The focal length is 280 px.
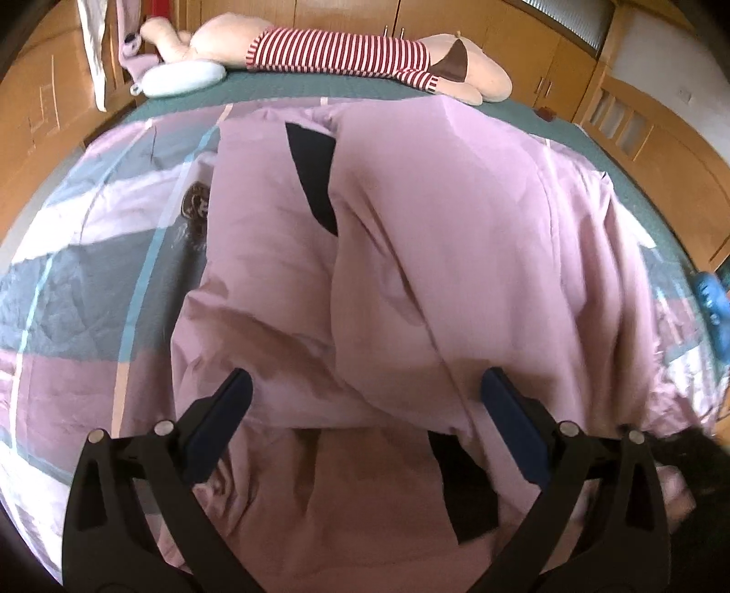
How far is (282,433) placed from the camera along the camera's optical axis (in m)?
0.13

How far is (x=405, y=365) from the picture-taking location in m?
0.11

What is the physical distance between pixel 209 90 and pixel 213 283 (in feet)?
2.48

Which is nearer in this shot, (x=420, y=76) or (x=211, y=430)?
(x=211, y=430)

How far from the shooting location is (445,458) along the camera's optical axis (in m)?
0.14

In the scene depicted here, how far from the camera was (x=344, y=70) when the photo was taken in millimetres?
639

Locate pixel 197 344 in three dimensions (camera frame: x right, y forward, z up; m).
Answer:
(-0.093, 0.134, -0.029)

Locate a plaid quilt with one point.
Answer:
[91,283]

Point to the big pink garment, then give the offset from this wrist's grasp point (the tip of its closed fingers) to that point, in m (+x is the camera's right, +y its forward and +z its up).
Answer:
[411,256], offset (0.020, -0.012, 0.050)

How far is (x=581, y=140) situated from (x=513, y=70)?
0.44m

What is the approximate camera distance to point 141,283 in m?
0.20

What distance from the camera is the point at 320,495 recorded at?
112 millimetres

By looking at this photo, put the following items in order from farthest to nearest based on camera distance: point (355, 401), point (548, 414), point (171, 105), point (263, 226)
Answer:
point (171, 105) > point (263, 226) > point (355, 401) > point (548, 414)

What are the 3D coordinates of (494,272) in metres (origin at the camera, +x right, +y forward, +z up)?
(0.056, 0.112, 0.008)

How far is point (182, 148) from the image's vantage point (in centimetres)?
34.1

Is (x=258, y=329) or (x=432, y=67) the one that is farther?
(x=432, y=67)

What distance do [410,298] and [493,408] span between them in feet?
0.19

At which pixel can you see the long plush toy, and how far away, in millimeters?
(356, 59), 611 millimeters

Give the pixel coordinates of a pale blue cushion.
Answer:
(183, 78)

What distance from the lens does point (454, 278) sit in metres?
0.11

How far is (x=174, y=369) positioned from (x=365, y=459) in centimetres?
12.0

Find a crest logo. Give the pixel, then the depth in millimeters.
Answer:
(196, 205), 252 millimeters
